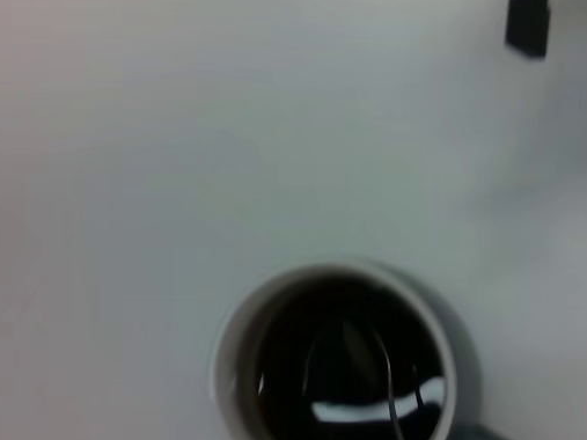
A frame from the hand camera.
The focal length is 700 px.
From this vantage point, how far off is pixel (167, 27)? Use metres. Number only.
0.367
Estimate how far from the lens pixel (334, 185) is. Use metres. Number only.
0.326
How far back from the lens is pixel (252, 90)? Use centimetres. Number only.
34.7
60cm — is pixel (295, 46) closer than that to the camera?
Yes
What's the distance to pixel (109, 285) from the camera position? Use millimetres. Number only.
345
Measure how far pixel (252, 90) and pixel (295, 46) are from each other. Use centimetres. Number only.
3.0
